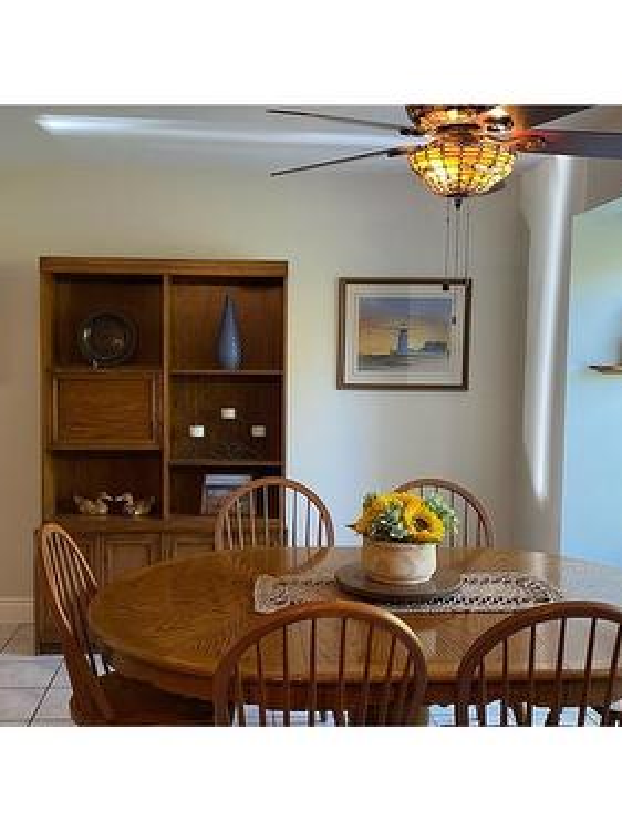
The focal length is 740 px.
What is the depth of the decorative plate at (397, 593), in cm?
214.6
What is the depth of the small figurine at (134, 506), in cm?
372.0
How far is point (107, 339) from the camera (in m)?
3.79
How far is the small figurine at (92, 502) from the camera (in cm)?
370.0
